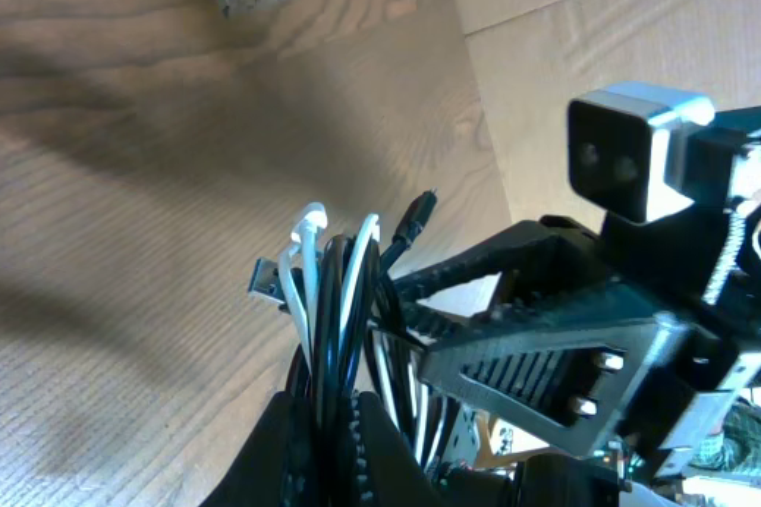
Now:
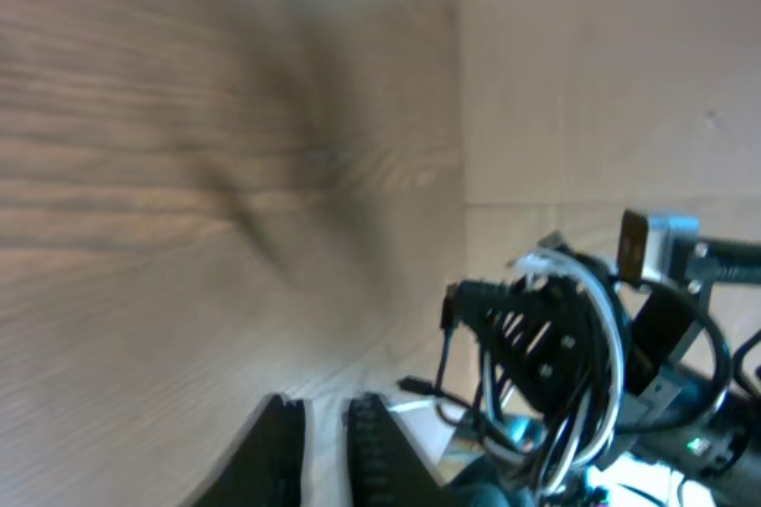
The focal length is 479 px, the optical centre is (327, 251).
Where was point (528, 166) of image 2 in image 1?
out of view
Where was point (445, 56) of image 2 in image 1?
out of view
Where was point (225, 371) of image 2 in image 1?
[174, 289]
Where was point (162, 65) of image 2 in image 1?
out of view
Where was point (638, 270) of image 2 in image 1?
moved
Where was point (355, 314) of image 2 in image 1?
[344, 186]
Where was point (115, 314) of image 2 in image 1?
out of view
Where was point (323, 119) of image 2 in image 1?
out of view
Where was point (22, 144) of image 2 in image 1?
out of view
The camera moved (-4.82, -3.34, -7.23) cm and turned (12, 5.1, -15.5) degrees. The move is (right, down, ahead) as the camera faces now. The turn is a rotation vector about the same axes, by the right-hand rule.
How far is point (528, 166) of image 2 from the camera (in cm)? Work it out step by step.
Match in image 1: out of view, so can't triangulate
Estimated depth ≈ 84.1 cm
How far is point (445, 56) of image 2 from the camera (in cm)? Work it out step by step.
Match in image 1: out of view, so can't triangulate
Estimated depth ≈ 77.2 cm
